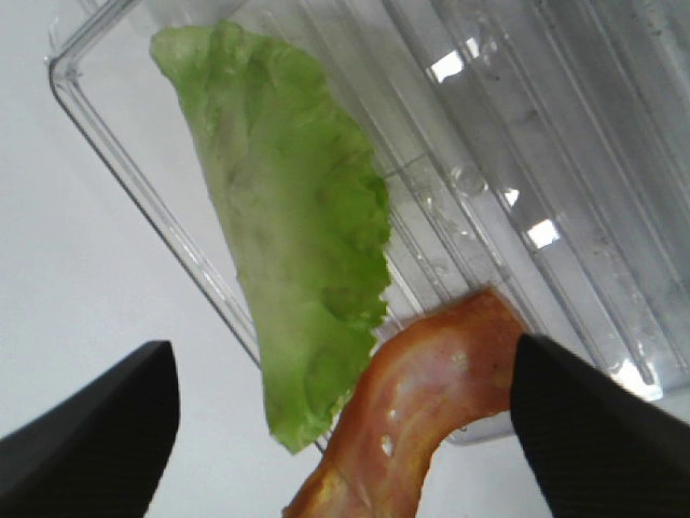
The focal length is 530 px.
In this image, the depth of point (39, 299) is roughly 0.245 m.
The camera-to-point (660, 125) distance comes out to 0.143 m.
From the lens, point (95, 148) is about 0.201 m away.
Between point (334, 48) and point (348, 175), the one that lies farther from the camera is point (334, 48).
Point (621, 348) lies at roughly 0.171 m from the camera.
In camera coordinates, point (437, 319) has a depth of 0.184 m.
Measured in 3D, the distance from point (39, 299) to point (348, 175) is 0.194 m.
